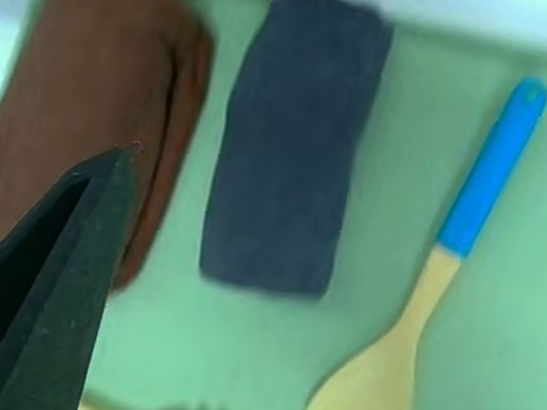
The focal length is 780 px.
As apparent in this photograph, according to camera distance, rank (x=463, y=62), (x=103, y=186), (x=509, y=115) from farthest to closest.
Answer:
(x=463, y=62), (x=509, y=115), (x=103, y=186)

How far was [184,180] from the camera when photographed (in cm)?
36.7

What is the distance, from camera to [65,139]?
325 mm

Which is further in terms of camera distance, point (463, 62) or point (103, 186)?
point (463, 62)

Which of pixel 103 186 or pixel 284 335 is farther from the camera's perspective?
pixel 284 335

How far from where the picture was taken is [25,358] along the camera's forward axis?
90 millimetres

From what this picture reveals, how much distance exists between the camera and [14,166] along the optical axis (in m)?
0.328

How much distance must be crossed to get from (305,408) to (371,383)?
0.104ft

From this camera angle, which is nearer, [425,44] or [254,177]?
[254,177]

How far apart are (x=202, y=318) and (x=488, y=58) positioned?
6.76 inches

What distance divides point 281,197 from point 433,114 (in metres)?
0.081

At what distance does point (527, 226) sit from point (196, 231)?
0.487 feet

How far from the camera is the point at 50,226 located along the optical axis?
0.111 m

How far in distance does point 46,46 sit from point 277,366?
6.56 inches

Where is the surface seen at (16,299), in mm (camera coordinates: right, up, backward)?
(-32, -12, -101)

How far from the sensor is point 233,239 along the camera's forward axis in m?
0.311

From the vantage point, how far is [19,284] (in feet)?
0.336

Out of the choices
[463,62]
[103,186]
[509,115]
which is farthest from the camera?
[463,62]

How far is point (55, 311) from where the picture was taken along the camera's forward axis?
100 millimetres

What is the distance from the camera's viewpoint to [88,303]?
0.114 m

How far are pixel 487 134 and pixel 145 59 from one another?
0.150 metres

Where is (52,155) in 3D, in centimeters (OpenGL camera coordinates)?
(-8.8, 2.0, -32.5)

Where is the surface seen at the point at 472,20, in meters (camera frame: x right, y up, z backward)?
(0.089, 0.082, -0.337)
